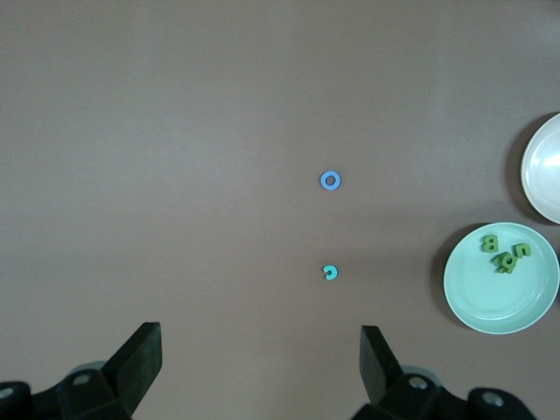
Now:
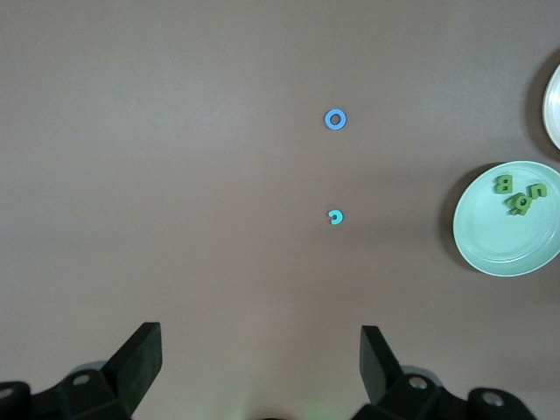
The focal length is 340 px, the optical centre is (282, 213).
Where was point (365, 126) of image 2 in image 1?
[358, 187]
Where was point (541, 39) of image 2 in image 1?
[514, 115]
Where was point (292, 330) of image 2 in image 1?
[286, 385]
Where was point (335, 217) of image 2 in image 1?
[330, 272]
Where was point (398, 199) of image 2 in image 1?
[390, 255]
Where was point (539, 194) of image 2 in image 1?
[524, 253]
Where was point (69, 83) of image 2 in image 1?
[82, 141]
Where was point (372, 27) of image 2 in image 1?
[364, 99]
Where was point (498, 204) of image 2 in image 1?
[486, 262]
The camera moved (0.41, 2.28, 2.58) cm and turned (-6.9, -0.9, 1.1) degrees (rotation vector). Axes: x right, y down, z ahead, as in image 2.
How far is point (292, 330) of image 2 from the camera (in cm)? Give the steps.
Match in image 1: (286, 385)
Lens distortion: small
Without the rotation = (286, 385) rotated by (6.9, 0.9, -1.1) degrees = (294, 336)
Disparity in y = 336 - 330 = 6 px, too small to triangulate
Estimated depth: about 63.8 cm
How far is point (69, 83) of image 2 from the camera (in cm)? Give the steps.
Match in image 1: (82, 141)
Lens distortion: small
Without the rotation = (82, 141) rotated by (6.9, 0.9, -1.1) degrees = (81, 102)
Disparity in y = 102 - 83 = 19 px
Pixels from centre = 102 - 213 = -111 px
Depth = (focal length * move down - pixels from centre * move ahead) / disparity = (340 * 2.28 - (-111) * 2.58) / 19 = (775.2 - (-286.38)) / 19 = 1061.58 / 19 = 55.9 cm
